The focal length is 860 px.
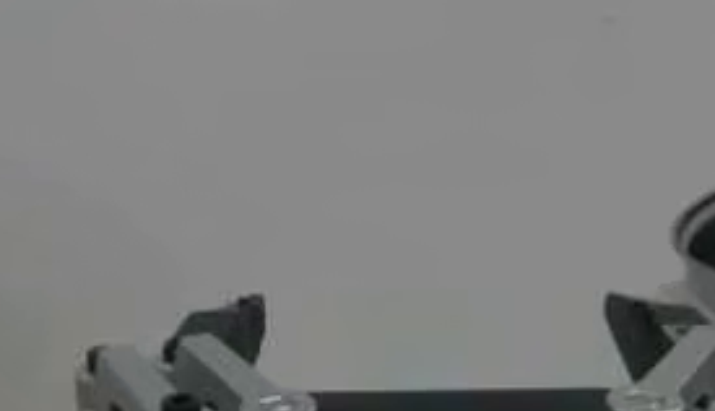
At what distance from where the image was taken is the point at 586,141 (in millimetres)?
666

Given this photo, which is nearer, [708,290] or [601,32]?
[708,290]

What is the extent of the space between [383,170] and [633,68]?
0.695 feet

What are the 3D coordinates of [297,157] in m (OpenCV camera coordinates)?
(-0.048, -0.040, 0.698)

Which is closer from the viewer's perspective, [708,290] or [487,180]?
[708,290]

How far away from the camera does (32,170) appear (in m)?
0.731

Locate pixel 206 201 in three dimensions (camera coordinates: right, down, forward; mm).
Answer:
(-124, -5, 716)

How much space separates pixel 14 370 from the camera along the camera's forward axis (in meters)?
0.773

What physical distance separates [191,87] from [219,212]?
105 mm

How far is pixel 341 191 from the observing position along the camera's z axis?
27.54 inches

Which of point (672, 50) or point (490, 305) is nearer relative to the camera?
point (672, 50)

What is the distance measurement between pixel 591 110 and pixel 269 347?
32.9cm

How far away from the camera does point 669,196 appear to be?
0.667 m

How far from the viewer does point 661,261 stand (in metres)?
0.679

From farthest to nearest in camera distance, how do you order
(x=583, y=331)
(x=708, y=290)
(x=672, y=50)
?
(x=583, y=331) > (x=672, y=50) > (x=708, y=290)

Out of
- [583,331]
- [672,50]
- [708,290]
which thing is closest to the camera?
[708,290]

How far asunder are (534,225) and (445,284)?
87 millimetres

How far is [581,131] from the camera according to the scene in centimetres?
66.5

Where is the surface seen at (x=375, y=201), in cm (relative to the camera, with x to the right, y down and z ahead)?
(1.5, -0.5, 69.8)

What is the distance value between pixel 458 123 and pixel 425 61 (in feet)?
0.185

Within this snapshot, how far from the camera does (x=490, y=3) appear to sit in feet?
2.137

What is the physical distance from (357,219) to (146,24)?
0.765 ft

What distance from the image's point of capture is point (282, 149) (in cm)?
69.8
